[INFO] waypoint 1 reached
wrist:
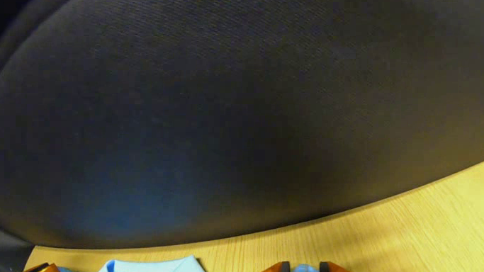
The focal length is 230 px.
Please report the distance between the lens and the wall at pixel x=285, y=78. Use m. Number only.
0.111
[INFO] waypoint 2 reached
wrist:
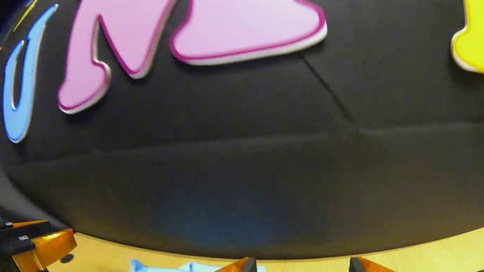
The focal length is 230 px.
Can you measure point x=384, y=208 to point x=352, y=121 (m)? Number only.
0.129
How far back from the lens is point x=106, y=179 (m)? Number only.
0.300
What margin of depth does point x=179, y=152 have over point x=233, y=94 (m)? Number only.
0.034
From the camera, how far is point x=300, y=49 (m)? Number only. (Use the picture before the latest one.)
0.101
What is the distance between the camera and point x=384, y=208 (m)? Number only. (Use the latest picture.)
0.211
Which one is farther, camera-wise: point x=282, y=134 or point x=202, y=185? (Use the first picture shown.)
point x=202, y=185
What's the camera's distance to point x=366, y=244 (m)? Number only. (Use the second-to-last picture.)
0.156
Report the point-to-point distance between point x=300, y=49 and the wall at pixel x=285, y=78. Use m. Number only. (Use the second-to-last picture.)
0.019
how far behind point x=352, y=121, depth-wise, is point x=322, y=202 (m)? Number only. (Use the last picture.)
0.033
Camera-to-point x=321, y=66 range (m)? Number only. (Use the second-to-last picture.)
0.106
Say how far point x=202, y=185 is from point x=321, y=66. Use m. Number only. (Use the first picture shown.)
0.122
